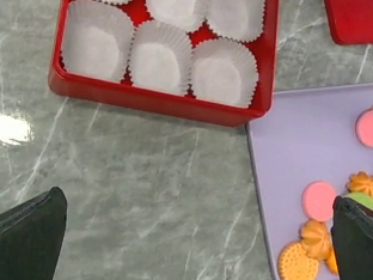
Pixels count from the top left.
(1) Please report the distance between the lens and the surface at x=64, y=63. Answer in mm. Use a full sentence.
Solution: Seen from the camera, the surface at x=64, y=63 lies at a depth of 427 mm.
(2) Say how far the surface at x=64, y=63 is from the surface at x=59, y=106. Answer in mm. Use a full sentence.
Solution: The segment joining the surface at x=64, y=63 and the surface at x=59, y=106 has a length of 39 mm.
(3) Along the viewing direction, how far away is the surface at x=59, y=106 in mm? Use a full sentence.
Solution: Relative to the camera, the surface at x=59, y=106 sits at a depth of 435 mm.
